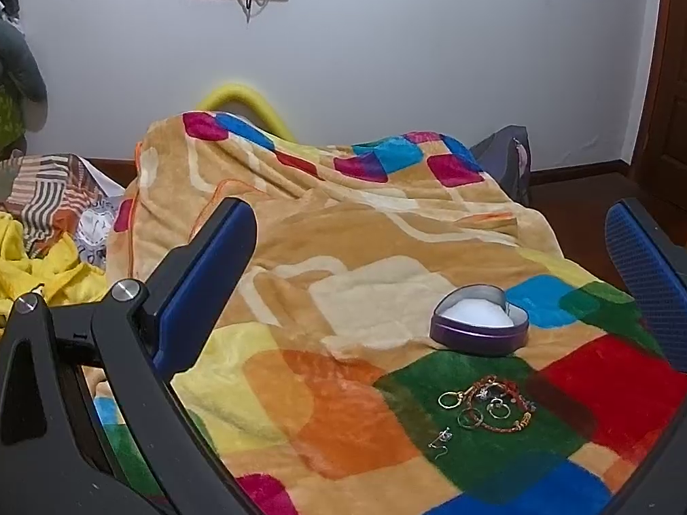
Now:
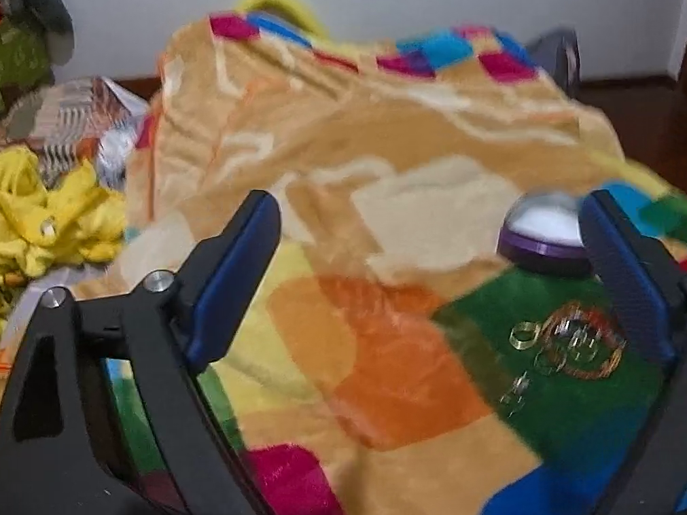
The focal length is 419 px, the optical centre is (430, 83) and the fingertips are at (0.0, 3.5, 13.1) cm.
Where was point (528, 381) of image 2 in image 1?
[451, 434]
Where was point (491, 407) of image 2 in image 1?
[421, 452]
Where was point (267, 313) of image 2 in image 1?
[243, 376]
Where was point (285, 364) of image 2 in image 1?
[257, 413]
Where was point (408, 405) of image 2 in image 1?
[353, 446]
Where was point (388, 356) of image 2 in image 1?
[338, 411]
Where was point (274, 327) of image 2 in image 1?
[249, 387]
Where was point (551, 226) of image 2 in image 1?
[478, 315]
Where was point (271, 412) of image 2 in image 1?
[247, 451]
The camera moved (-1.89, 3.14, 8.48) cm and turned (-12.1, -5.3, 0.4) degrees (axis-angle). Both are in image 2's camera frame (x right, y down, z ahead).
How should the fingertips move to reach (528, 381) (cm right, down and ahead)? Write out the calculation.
Same point in image 1: (451, 434)
Lens distortion: too large to triangulate
Depth ≈ 21.9 cm
Right of the camera ≈ 6.5 cm
Down from the camera ≈ 19.6 cm
From the fingertips = (right, down, depth) − fingertips = (6.5, 19.6, 21.9) − (0.0, 3.5, 13.1) = (6.5, 16.1, 8.8) cm
Between the fingers? no
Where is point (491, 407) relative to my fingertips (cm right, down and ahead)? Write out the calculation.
Same point in image 1: (421, 452)
Lens distortion: too large to triangulate
Depth ≈ 19.7 cm
Right of the camera ≈ 3.8 cm
Down from the camera ≈ 19.9 cm
From the fingertips = (right, down, depth) − fingertips = (3.8, 19.9, 19.7) − (0.0, 3.5, 13.1) = (3.8, 16.4, 6.6) cm
Between the fingers? no
